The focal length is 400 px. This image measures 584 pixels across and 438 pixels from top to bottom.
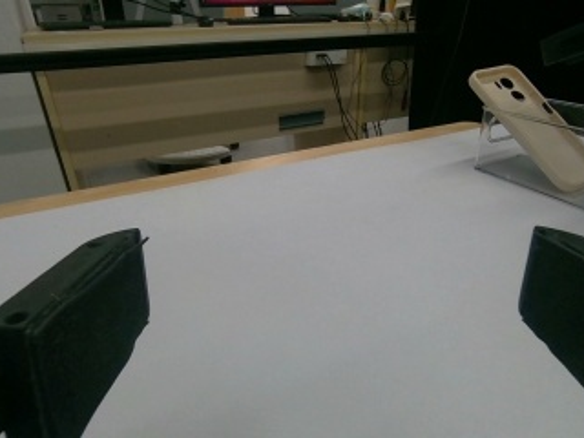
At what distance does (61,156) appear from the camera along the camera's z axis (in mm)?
1289

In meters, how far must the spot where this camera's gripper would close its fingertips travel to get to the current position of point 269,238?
0.23

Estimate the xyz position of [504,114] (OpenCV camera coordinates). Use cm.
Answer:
(23.0, -11.4, 42.7)

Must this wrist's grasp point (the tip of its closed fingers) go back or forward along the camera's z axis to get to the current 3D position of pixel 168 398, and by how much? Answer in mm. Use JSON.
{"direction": "forward", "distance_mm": 85}

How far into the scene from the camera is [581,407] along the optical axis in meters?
0.19

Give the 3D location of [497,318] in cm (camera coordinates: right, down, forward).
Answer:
(12.7, 6.2, 24.4)

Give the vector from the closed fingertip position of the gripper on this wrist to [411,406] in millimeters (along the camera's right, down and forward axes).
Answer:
(49, 83, 77)

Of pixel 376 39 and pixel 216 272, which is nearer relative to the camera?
pixel 216 272

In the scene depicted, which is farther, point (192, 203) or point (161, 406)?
point (192, 203)

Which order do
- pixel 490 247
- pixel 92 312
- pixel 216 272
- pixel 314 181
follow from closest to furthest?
1. pixel 92 312
2. pixel 216 272
3. pixel 490 247
4. pixel 314 181

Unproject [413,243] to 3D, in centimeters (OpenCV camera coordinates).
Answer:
(9.9, 2.0, 32.5)

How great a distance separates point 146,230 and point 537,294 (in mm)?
321

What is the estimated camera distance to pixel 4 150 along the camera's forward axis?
3.949 ft

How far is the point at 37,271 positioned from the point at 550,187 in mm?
479

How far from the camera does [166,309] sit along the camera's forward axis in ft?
0.85

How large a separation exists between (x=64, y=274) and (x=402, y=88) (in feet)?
6.19

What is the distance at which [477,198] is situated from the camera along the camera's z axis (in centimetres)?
40.0

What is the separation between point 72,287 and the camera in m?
0.07

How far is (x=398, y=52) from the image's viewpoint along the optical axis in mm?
1687

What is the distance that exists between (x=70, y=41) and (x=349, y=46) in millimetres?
838

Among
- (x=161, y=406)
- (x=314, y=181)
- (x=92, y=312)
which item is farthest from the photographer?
(x=314, y=181)

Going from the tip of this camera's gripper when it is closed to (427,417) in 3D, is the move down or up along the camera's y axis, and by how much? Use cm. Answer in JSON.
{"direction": "down", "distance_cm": 8.6}

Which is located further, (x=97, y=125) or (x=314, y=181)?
(x=97, y=125)

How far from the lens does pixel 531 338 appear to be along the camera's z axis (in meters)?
0.23

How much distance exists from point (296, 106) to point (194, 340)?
1.47 m

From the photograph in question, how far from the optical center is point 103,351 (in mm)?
72

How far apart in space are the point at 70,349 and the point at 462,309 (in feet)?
0.79
